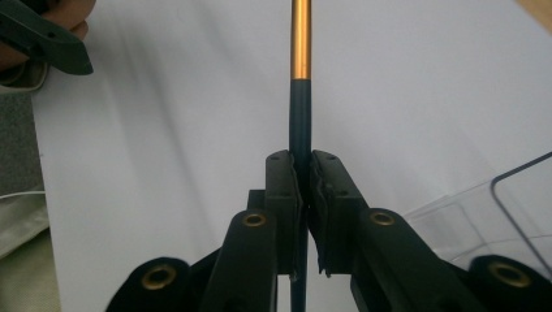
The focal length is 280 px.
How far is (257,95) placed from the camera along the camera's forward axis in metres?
0.259

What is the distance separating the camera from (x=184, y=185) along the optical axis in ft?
0.740

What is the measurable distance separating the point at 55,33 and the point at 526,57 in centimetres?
39.0

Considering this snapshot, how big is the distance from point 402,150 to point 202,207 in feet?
0.568

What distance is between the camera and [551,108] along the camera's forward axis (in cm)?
26.2

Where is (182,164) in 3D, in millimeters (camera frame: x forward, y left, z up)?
(232, 76, -7)

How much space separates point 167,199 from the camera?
0.221 meters

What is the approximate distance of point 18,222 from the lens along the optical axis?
26.5cm

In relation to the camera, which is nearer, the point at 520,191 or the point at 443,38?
the point at 520,191

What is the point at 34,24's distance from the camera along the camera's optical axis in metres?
0.128

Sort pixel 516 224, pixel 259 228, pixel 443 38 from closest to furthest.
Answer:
pixel 259 228, pixel 516 224, pixel 443 38

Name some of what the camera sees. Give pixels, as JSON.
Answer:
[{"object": "gold ferrule", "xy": [300, 74]}]

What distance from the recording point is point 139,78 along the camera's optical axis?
262mm

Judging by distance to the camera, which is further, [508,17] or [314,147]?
[508,17]

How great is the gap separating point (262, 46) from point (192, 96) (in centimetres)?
8.7

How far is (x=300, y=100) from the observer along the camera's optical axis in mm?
94

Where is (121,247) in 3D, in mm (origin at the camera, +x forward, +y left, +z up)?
(206, 113, -67)
